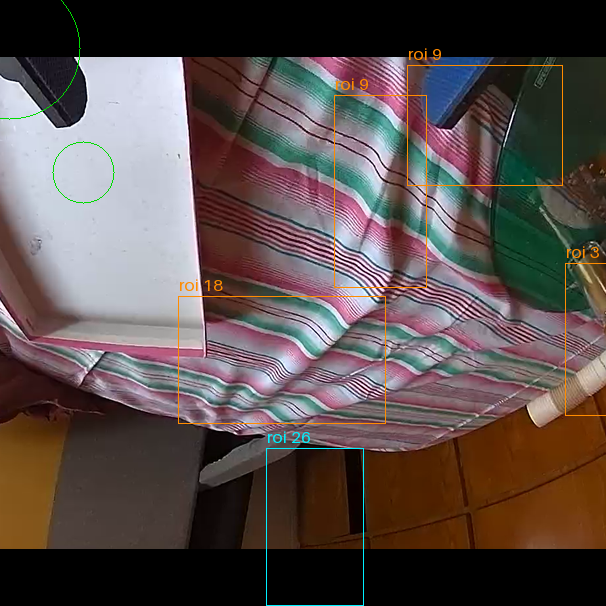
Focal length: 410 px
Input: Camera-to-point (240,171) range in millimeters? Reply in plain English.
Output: Point (240,171) sits about 245mm away.
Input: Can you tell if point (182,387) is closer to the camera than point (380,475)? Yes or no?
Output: yes
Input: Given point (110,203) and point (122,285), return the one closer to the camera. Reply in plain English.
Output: Point (110,203), I think.
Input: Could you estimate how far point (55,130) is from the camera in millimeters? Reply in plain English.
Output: It's 200mm away.
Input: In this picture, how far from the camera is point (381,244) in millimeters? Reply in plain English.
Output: Approximately 298mm.
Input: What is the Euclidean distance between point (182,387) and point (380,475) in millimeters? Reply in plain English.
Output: ~872mm
